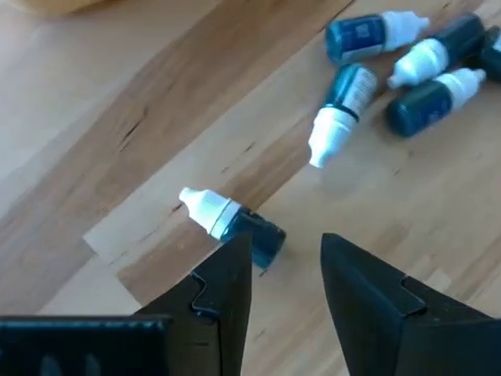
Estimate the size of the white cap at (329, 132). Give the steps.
Real size ~ 2.7 cm
Edges: (313, 165), (341, 109)
Apparent size = sqrt((341 - 313)**2 + (165 - 109)**2) = 63 px
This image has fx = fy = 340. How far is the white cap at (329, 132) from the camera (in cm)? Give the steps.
Depth = focal length * real size / apparent size = 340 * 2.7 / 63 = 14.6 cm
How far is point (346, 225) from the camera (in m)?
0.159
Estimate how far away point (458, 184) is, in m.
0.164
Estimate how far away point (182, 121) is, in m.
0.160
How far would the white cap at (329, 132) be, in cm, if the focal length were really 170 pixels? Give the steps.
Depth = focal length * real size / apparent size = 170 * 2.7 / 63 = 7.3 cm
